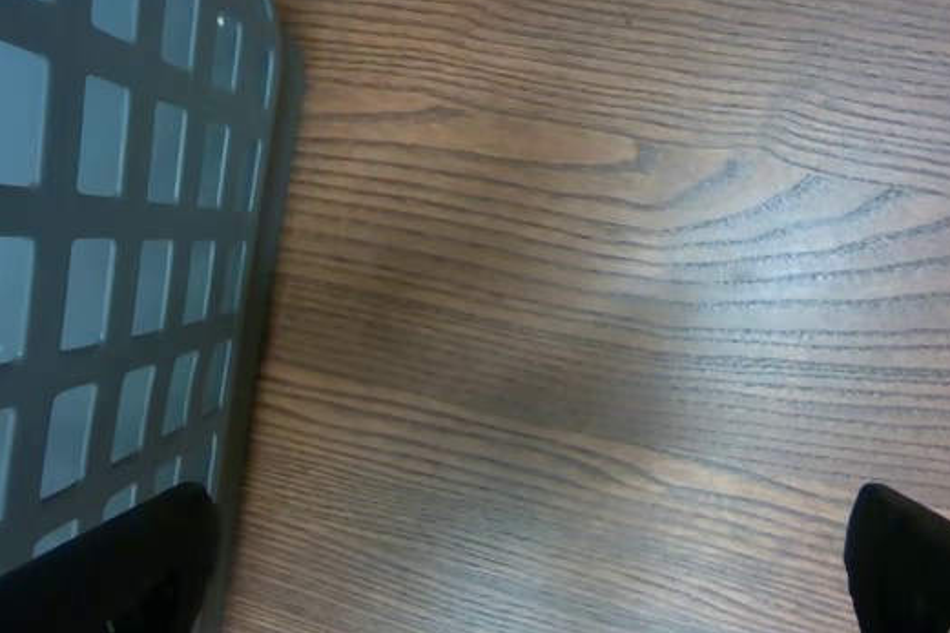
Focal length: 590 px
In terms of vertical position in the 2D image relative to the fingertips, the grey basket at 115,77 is further up.
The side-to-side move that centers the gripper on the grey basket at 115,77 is 9.5 cm to the left.
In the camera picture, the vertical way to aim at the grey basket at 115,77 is up.
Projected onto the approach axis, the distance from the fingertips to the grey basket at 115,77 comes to 7.6 cm.
